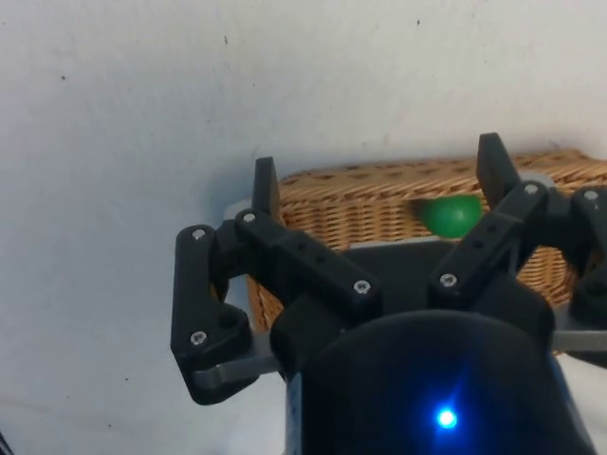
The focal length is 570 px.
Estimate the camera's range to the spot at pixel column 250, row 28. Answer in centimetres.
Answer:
37.7 cm
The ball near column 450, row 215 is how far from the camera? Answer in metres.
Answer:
0.413 m
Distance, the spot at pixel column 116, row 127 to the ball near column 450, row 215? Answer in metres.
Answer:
0.248 m
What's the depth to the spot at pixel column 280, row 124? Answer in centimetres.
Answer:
42.1 cm
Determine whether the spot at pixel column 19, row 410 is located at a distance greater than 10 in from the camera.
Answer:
yes
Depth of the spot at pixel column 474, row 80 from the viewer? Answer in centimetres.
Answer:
40.3 cm
